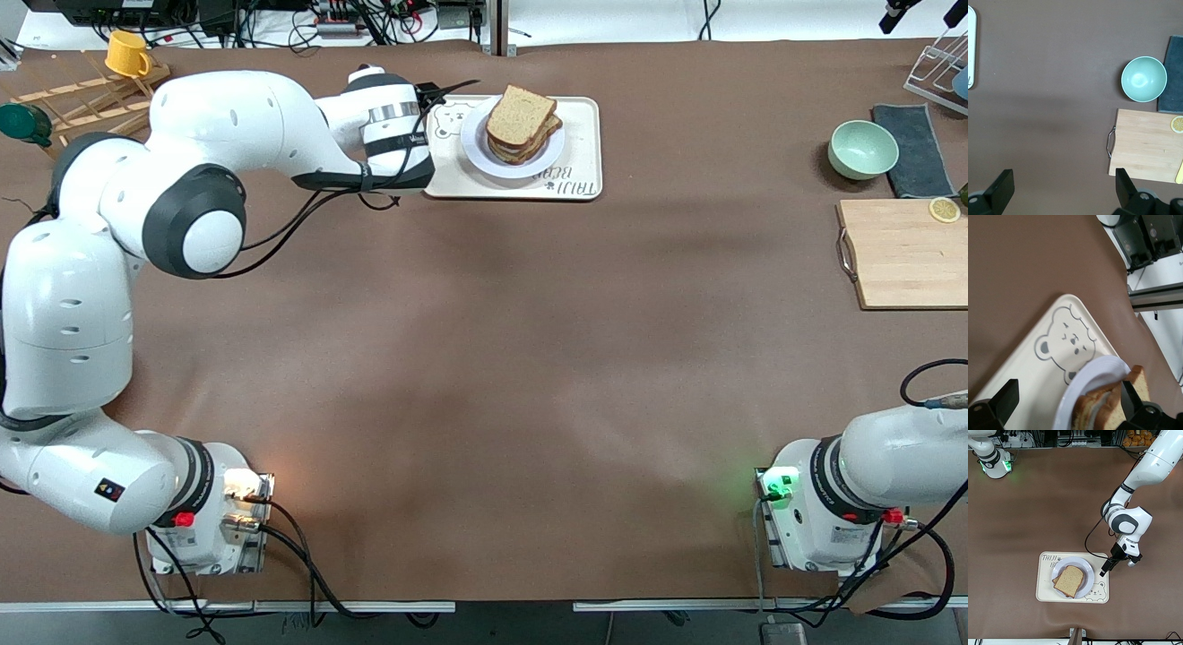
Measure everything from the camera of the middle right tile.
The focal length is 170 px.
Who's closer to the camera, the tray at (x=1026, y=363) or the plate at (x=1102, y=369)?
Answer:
tray
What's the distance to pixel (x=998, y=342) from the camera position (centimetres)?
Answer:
20.6
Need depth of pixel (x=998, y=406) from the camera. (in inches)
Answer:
4.6
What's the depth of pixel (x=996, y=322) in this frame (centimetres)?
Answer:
20.5
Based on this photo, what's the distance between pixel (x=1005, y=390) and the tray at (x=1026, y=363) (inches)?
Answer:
3.8
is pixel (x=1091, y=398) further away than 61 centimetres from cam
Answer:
no
